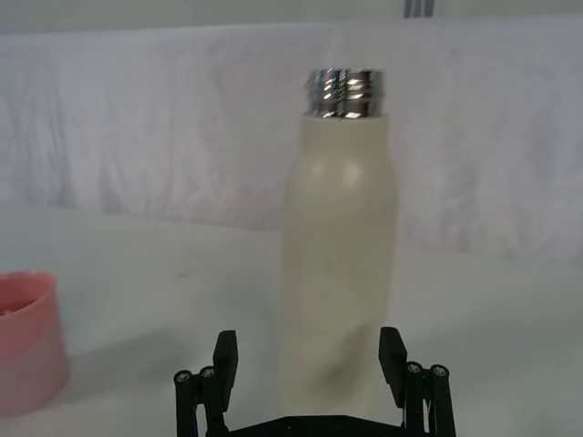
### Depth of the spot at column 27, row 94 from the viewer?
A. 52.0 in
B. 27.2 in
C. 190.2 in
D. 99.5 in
B

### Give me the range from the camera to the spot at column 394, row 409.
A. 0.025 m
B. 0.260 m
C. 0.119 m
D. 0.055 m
B

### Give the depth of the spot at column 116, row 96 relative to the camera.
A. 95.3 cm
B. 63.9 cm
B

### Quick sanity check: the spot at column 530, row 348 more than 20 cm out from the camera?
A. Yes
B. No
A

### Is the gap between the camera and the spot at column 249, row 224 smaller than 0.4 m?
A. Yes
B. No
B

